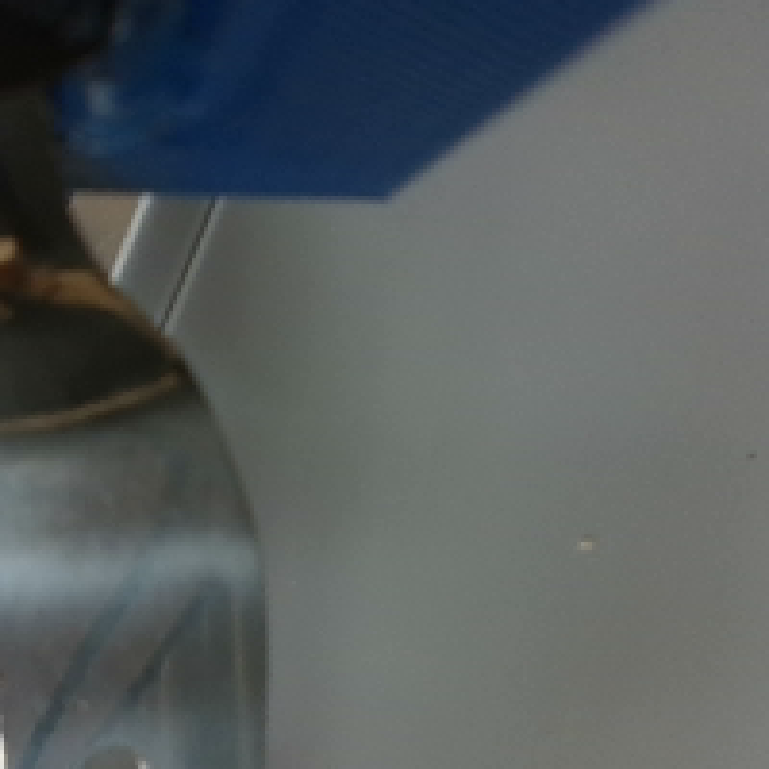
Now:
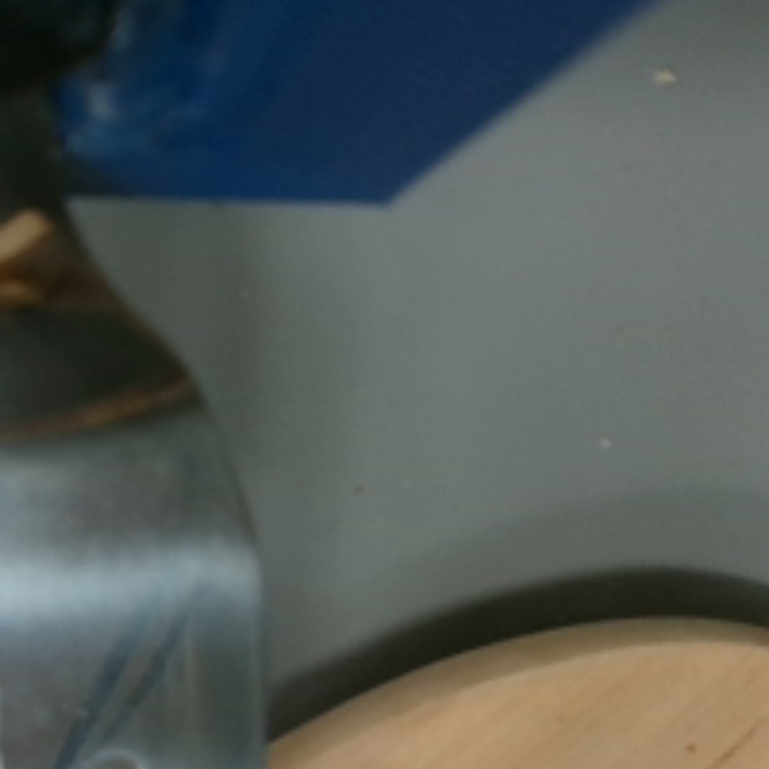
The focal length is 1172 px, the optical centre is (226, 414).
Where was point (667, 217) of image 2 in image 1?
[587, 645]
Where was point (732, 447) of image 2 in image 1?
out of view
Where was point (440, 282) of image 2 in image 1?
[404, 695]
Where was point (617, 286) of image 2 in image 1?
[546, 697]
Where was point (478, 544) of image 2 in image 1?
out of view
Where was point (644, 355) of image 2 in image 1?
[566, 750]
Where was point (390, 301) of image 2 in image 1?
[363, 710]
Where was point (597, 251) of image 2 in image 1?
[531, 671]
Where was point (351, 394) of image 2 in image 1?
out of view
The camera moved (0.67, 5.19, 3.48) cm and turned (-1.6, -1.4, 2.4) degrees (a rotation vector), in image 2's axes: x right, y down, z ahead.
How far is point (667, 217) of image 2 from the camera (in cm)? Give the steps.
Match in image 1: (587, 645)
Lens distortion: small
Without the rotation = (587, 645) rotated by (1.6, 1.4, -2.4) degrees = (625, 597)
Disparity in y = 597 − 217 = 380 px
Pixels from centre = 597 − 414 = 183 px
Depth = (focal length × move down − pixels from centre × move ahead) ÷ disparity = (1172 × 5.19 − 183 × 3.48) ÷ 380 = (6082.68 − 636.84) ÷ 380 = 5445.84 ÷ 380 = 14.3 cm
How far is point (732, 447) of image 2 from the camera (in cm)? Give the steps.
Match in image 1: out of view, so can't triangulate
Depth by eye ≈ 15.3 cm
